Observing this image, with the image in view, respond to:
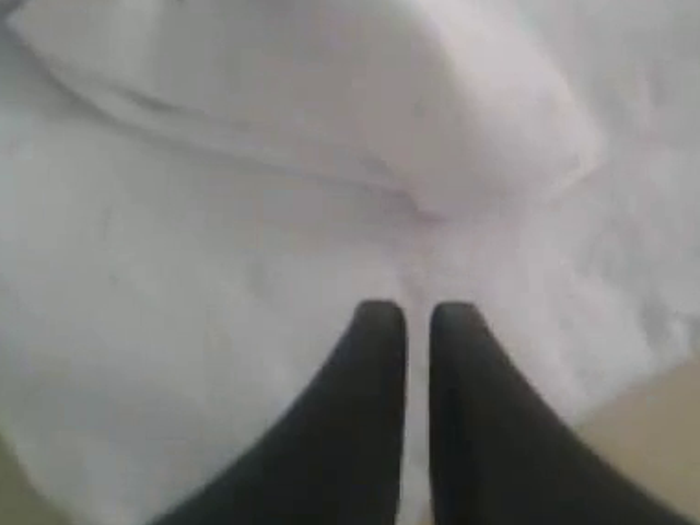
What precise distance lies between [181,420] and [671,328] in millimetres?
160

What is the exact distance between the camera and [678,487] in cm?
31.0

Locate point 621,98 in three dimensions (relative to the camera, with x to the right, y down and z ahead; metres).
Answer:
(0.086, -0.052, 0.278)

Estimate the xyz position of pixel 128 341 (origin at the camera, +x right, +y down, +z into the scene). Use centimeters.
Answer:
(-5.3, 1.9, 22.8)

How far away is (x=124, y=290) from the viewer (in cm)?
22.5

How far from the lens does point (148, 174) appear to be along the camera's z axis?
224mm

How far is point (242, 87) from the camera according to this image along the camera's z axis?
225 mm

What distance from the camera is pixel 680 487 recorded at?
1.016 ft

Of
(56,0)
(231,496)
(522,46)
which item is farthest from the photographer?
(522,46)

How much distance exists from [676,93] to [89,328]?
19.1 cm

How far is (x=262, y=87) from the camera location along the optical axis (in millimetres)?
227

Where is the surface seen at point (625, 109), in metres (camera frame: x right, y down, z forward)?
(0.087, -0.048, 0.279)

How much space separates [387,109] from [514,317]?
75 millimetres

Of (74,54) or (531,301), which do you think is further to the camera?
(531,301)

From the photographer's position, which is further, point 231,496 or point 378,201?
point 378,201

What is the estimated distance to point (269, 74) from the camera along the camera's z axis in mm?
227

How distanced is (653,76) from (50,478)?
0.676ft

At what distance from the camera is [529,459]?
8.5 centimetres

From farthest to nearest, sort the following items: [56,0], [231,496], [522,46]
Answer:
1. [522,46]
2. [56,0]
3. [231,496]

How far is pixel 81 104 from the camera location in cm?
21.7

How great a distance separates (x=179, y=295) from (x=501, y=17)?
11.9 cm
